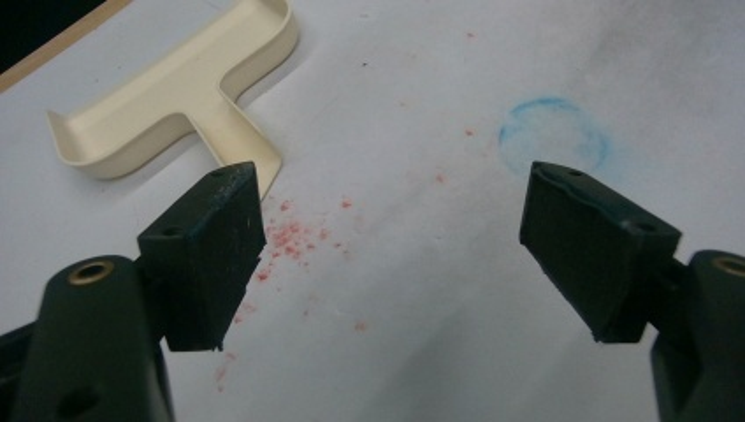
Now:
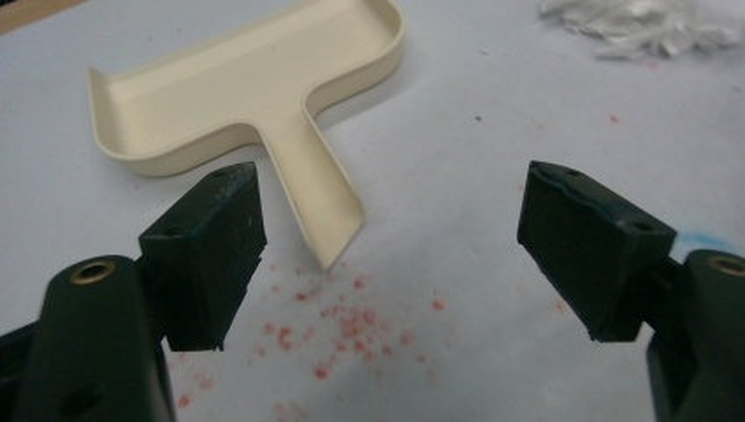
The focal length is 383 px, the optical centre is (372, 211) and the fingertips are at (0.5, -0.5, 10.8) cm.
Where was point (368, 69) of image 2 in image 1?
[268, 49]
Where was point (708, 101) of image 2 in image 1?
[542, 2]
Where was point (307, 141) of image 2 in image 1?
[232, 119]
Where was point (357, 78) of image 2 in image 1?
[261, 58]
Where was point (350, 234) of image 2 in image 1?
[273, 173]
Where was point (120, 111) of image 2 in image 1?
[78, 136]
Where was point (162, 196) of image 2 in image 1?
[124, 192]
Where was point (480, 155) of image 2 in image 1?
[369, 90]
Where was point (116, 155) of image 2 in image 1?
[77, 163]
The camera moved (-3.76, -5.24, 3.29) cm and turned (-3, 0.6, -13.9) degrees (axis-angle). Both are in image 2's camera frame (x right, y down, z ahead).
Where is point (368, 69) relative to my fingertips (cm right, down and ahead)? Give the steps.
In image 1: (268, 49)
Lens distortion: small
Corrected for the turn = (268, 49) rotated by (3, -0.6, 13.9) degrees = (307, 3)
Shift in y = 3 - 69 = -66 px
Pixels from centre = 3 - 211 = -208 px
Depth = (focal length × move down - pixels from centre × move ahead) / shift = (383 × (-5.24) - (-208) × 3.29) / (-66) = (-2006.92 - (-684.32)) / (-66) = -1322.6 / (-66) = 20.0 cm
Right of the camera = (x - centre x) × depth / focal length = (368 - 372) × 20.0 / 383 = -0.2 cm
Down from the camera = (y - centre y) × depth / focal length = (69 - 211) × 20.0 / 383 = -7.4 cm
Offset = (right, down, depth) - fingertips = (-0.2, -7.4, 20.0) - (0.5, -0.5, 10.8) = (-0.7, -6.9, 9.2) cm
Between the fingers? no
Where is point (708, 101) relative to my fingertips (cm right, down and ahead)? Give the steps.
In image 1: (542, 2)
Lens distortion: small
Corrected for the turn = (542, 2) rotated by (3, -0.6, 13.9) degrees = (590, 25)
Shift in x = 590 - 708 = -118 px
Pixels from centre = 590 - 372 = 218 px
Depth = (focal length × move right - pixels from centre × move ahead) / shift = (383 × (-3.76) - 218 × 3.29) / (-118) = (-1440.08 - 717.22) / (-118) = -2157.3 / (-118) = 18.3 cm
Right of the camera ≈ 16.2 cm
Down from the camera ≈ -5.3 cm
Offset = (right, down, depth) - fingertips = (16.2, -5.3, 18.3) - (0.5, -0.5, 10.8) = (15.7, -4.8, 7.5) cm
Between the fingers? no
